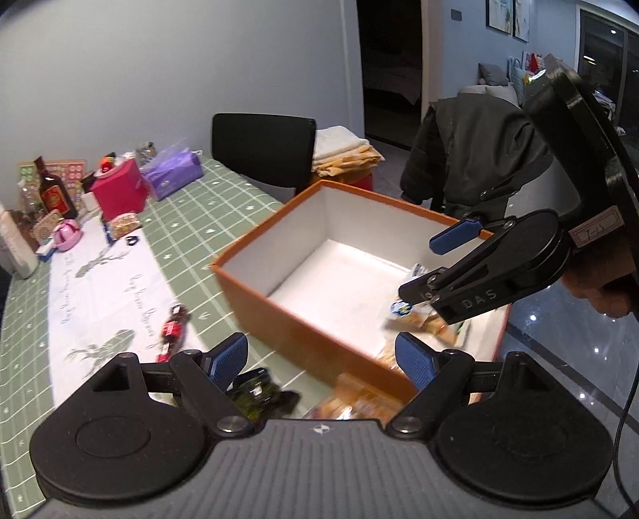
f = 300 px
> Do you have the dark green packet in sight? Write 1 for yes and 0 for no.
1
